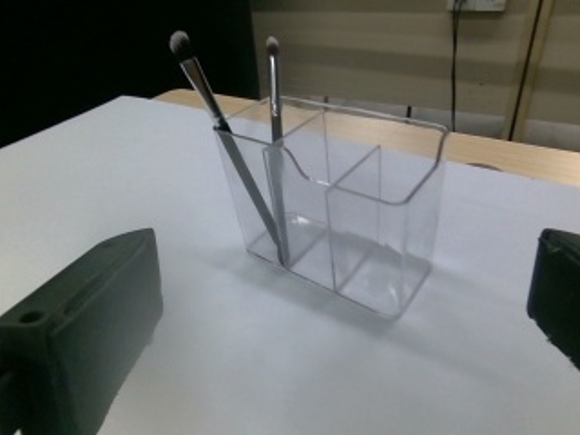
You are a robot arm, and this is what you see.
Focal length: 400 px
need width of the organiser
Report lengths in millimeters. 131 millimetres
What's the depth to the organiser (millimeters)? 197 millimetres
